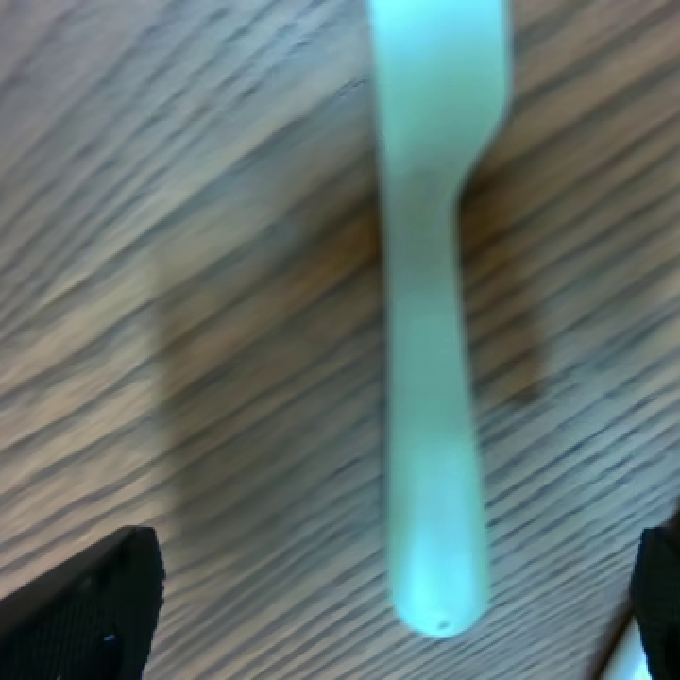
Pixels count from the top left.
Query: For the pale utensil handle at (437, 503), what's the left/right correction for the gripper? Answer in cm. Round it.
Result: Roughly 1 cm to the right for the pale utensil handle at (437, 503).
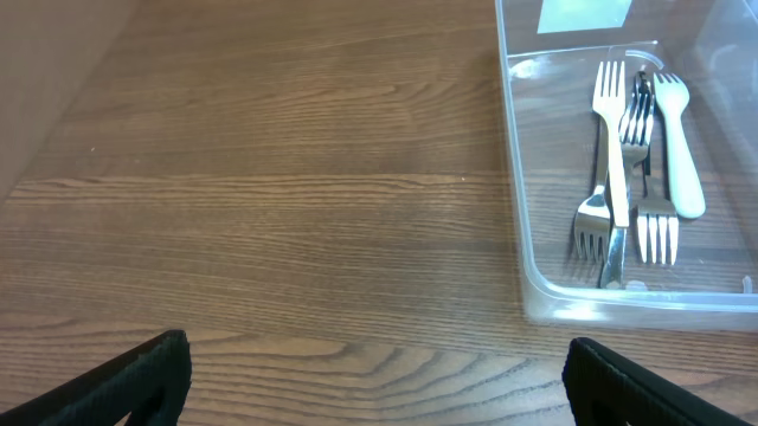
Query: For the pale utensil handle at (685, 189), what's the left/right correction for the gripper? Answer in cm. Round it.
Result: Roughly 24 cm to the right for the pale utensil handle at (685, 189).
